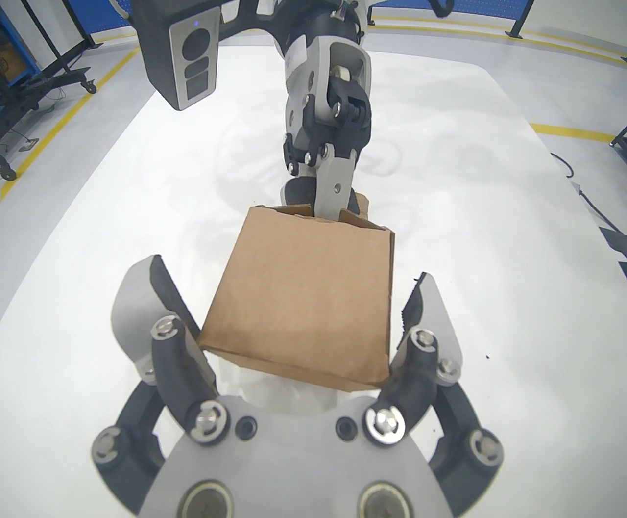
Operator: From the camera, how far is the spot at pixel (291, 270)? In centimetres, please.
Robot: 11.1 cm
Operator: Check: the spot at pixel (87, 45) nearer than 160 cm to camera? Return a boolean.
Robot: false
Operator: Depth reading at the spot at pixel (180, 95)? In centimetres, please.
Robot: 13.6 cm
